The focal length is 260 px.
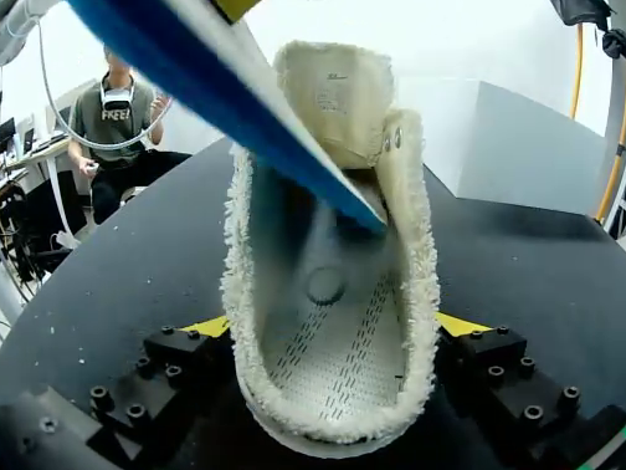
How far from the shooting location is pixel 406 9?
918 millimetres

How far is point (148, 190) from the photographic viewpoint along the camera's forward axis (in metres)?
0.273

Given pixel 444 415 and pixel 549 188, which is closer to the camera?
pixel 444 415

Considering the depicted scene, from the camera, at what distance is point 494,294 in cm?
14.3

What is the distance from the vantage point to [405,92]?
1.510 ft

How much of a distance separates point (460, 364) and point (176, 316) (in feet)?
0.454

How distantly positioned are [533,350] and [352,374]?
0.114m

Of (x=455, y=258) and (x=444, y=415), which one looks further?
(x=455, y=258)

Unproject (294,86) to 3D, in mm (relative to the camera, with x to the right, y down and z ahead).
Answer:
(-13, -93, 145)

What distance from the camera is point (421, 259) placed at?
84mm

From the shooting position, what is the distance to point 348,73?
0.480 feet

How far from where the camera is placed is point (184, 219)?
0.215 m

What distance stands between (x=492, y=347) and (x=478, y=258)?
0.137 metres

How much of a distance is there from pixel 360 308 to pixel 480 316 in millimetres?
81

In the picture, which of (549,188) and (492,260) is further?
(549,188)

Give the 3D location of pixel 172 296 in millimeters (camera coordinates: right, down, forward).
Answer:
(-86, 38, 140)

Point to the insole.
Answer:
(189, 66)

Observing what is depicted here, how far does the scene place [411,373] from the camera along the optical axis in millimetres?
60
